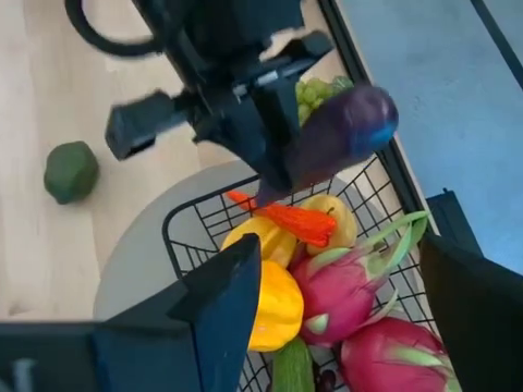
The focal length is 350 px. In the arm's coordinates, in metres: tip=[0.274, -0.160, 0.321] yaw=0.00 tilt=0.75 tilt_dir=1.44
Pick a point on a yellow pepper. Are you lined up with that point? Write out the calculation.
Yellow pepper: at (281, 303)
Spot straight below the gripper: (281, 306)
Error right in the image ≈ 0.001 m
Error up in the image ≈ 0.003 m
Image right, in the arm's axes = (cos(yaw), sin(yaw)) = (cos(0.00), sin(0.00)) = (1.000, 0.000)
Image up, in the arm's axes = (-sin(yaw), cos(yaw)) = (0.000, 1.000)
Move = error right × image right + error up × image up = 0.001 × (1.000, 0.000) + 0.003 × (0.000, 1.000) = (0.001, 0.003) m
New position = tip + move = (0.274, -0.160) + (0.001, 0.003) = (0.275, -0.157) m
Distance to move = √(0.001² + 0.003²) = 0.003 m
Lined up (within 0.02 m)? 0.003 < 0.02, so yes
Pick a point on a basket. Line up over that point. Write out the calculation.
Basket: at (210, 211)
Spot straight below the gripper: (281, 306)
Error right in the image ≈ -0.080 m
Error up in the image ≈ 0.119 m
Image right, in the arm's axes = (cos(yaw), sin(yaw)) = (cos(0.00), sin(0.00)) = (1.000, 0.000)
Image up, in the arm's axes = (-sin(yaw), cos(yaw)) = (0.000, 1.000)
Move = error right × image right + error up × image up = -0.080 × (1.000, 0.000) + 0.119 × (0.000, 1.000) = (-0.080, 0.119) m
New position = tip + move = (0.274, -0.160) + (-0.080, 0.119) = (0.194, -0.041) m
Distance to move = √((-0.080)² + 0.119²) = 0.143 m
Lined up already (within 0.02 m)? 0.143 ≥ 0.02, so no
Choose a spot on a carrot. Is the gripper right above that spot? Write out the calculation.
Carrot: at (309, 224)
Spot straight below the gripper: (281, 306)
Error right in the image ≈ 0.029 m
Error up in the image ≈ 0.080 m
Image right, in the arm's axes = (cos(yaw), sin(yaw)) = (cos(0.00), sin(0.00)) = (1.000, 0.000)
Image up, in the arm's axes = (-sin(yaw), cos(yaw)) = (0.000, 1.000)
Move = error right × image right + error up × image up = 0.029 × (1.000, 0.000) + 0.080 × (0.000, 1.000) = (0.029, 0.080) m
New position = tip + move = (0.274, -0.160) + (0.029, 0.080) = (0.303, -0.080) m
Distance to move = √(0.029² + 0.080²) = 0.085 m
Lined up (within 0.02 m)? 0.085 ≥ 0.02, so no
